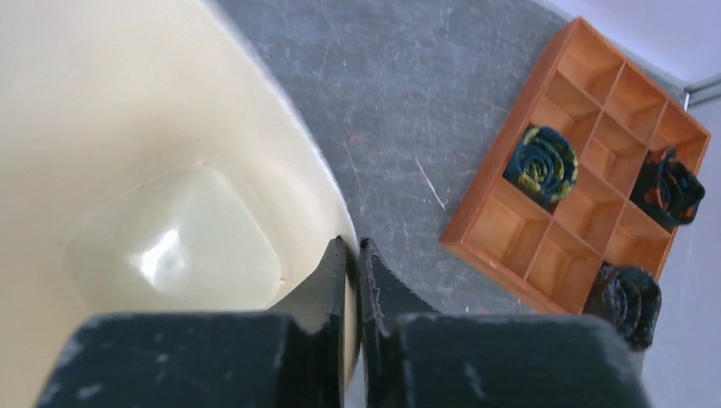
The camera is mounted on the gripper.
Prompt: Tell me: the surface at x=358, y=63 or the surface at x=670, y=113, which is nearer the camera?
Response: Going with the surface at x=358, y=63.

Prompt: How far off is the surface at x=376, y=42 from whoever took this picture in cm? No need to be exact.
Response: Around 44 centimeters.

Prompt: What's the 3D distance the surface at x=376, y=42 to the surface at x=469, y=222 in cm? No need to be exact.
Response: I get 24 centimeters.

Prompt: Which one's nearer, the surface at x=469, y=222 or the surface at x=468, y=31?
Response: The surface at x=469, y=222 is in front.

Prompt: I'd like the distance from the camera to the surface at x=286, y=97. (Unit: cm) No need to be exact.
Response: It's 40 centimeters away.

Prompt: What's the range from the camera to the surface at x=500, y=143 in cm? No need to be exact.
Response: 45 centimeters or so.

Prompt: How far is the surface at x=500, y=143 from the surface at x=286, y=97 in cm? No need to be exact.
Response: Around 26 centimeters, point to point.

